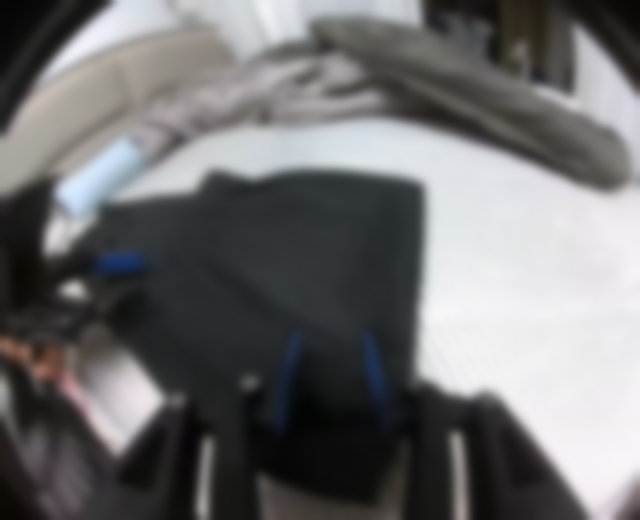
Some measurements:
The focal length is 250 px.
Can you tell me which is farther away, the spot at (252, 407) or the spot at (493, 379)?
The spot at (493, 379).
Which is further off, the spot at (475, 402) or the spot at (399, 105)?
The spot at (399, 105).
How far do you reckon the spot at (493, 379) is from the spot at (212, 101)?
97 cm.
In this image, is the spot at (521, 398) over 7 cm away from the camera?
Yes.
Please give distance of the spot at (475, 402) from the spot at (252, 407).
8 cm.
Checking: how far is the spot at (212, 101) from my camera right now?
64 cm.
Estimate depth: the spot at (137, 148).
61 cm.
